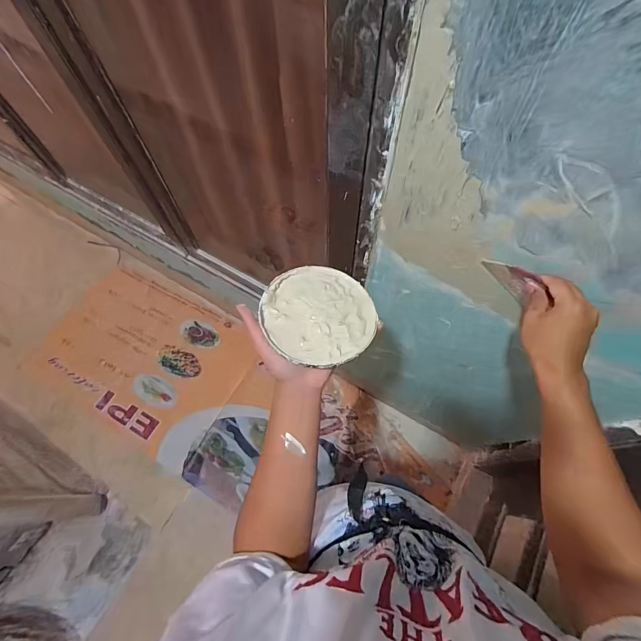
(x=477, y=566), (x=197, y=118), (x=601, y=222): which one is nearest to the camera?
(x=477, y=566)

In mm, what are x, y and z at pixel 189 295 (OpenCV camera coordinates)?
(-637, -119, 1659)

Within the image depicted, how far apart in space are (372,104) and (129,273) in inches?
63.36

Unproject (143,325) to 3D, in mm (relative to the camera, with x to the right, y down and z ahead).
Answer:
(-837, 24, 1620)

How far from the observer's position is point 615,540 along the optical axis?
34.9cm

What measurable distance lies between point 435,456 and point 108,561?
126.8 cm

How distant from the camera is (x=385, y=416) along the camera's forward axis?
1457 millimetres

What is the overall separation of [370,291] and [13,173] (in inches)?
85.23

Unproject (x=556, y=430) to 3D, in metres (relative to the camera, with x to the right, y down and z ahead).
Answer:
(0.284, 0.133, 0.415)

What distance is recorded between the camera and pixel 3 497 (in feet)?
3.28

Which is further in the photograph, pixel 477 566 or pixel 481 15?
pixel 477 566

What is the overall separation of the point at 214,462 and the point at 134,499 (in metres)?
0.32

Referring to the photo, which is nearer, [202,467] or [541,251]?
[541,251]

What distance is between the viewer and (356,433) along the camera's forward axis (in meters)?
1.42

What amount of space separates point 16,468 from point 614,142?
6.213ft

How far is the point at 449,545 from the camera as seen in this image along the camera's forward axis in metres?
0.39

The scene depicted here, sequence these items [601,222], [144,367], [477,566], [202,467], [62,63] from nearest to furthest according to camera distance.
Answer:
[477,566] → [601,222] → [62,63] → [202,467] → [144,367]

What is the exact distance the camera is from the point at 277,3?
670 millimetres

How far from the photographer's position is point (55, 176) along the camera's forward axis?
146.4 centimetres

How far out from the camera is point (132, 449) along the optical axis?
1.40 m

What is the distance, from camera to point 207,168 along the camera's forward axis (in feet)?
3.95

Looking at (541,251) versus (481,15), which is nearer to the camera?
(481,15)

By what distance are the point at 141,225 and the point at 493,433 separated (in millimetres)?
1542
